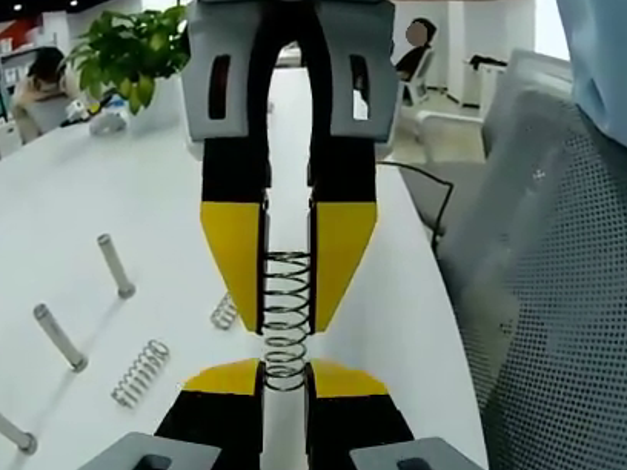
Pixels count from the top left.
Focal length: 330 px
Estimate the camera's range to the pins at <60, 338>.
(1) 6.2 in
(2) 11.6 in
1

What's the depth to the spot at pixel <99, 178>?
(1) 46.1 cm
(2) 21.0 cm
1

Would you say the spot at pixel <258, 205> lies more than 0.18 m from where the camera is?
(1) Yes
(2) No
2

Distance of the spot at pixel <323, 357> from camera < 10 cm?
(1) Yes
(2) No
2

